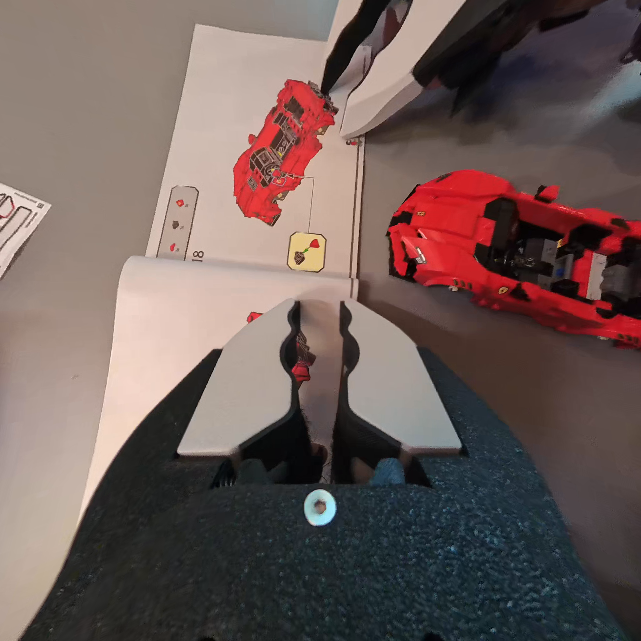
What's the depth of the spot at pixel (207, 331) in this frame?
15.2 cm.

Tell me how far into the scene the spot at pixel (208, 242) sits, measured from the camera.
16.6 cm.

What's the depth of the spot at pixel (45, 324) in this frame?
15.3 cm.

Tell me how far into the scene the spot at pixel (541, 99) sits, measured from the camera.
19.3 cm.

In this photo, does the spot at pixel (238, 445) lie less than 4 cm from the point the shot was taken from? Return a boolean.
False

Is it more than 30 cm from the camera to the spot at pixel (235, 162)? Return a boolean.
False

